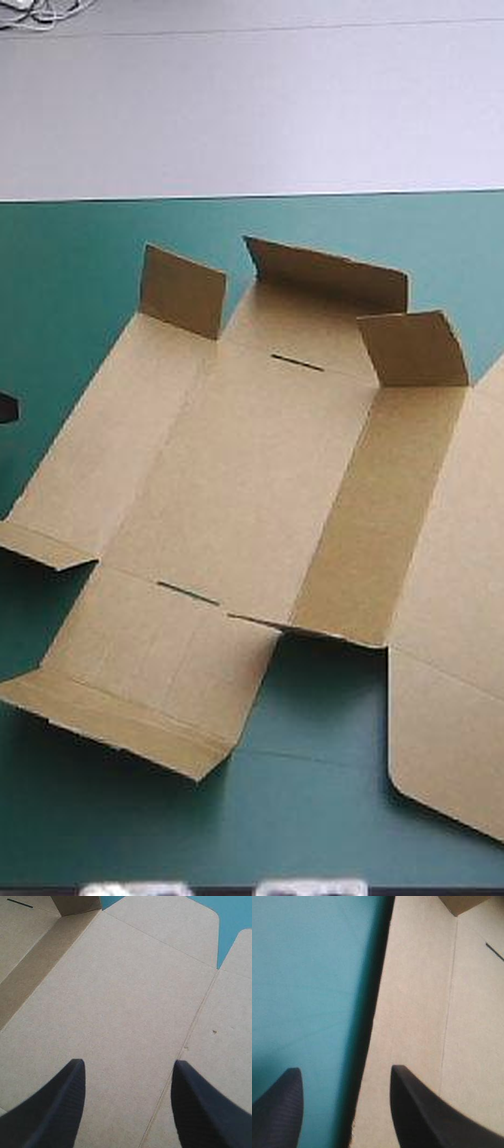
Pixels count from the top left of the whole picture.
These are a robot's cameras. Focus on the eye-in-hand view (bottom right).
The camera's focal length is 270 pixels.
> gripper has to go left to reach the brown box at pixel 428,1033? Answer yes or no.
No.
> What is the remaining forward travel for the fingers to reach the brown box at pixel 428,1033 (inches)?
Close to 4.9 inches.
